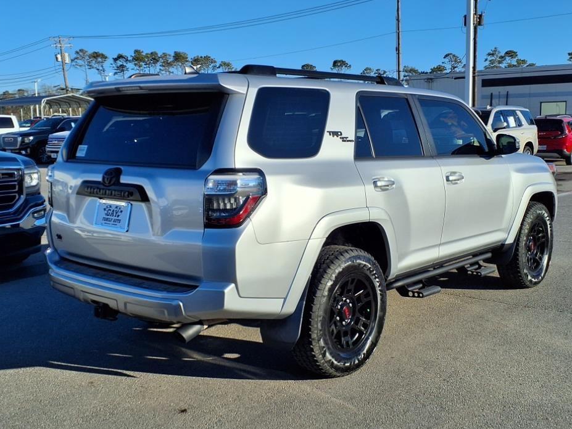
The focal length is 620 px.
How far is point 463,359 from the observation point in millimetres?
4317

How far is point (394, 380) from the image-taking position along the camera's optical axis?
3987 millimetres

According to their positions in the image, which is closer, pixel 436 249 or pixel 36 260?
pixel 436 249

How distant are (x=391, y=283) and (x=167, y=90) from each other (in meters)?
2.13

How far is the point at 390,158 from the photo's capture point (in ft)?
14.7

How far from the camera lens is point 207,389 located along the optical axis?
12.8 ft

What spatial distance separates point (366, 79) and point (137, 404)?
2.91 metres

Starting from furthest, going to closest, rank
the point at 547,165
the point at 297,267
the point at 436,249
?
the point at 547,165
the point at 436,249
the point at 297,267

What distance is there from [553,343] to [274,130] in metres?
2.69

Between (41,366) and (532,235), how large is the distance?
4.61m

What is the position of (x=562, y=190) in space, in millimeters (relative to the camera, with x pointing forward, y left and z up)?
(14998, -6676, 574)

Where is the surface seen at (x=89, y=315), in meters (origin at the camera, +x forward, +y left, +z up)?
(5.35, 1.70, -0.87)

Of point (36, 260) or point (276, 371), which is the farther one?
point (36, 260)

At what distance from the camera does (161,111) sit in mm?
3766

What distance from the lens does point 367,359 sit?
4.18m

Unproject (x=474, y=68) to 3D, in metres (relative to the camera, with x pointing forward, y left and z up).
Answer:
(33.55, -10.16, 7.91)

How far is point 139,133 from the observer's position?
3863 millimetres

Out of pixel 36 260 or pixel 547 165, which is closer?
pixel 547 165

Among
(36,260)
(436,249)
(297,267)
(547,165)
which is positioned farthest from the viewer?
(36,260)

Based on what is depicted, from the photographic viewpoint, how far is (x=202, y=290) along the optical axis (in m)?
3.36

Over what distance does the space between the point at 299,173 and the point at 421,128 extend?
1.65 meters

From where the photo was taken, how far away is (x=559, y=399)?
370cm

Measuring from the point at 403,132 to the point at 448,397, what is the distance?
78.6 inches
